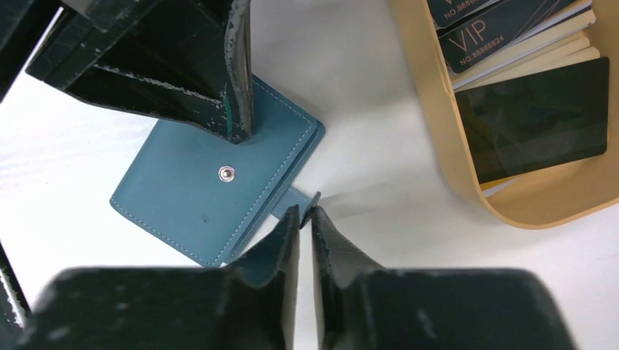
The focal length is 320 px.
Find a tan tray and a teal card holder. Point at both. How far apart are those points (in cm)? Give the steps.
Tan tray: pixel (438, 131), depth ≈ 17.0 cm
Teal card holder: pixel (182, 204), depth ≈ 17.3 cm
Difference in the image plane ≈ 14.5 cm
Depth difference = 17.3 - 17.0 = 0.3 cm
Total distance = sqrt(difference in the image plane^2 + depth difference^2) = sqrt(14.5^2 + 0.3^2) = 14.5 cm
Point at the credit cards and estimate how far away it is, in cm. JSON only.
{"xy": [533, 117], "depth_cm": 16.9}
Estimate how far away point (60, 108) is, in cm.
17.8
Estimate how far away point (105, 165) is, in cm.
18.5
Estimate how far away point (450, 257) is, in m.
0.21
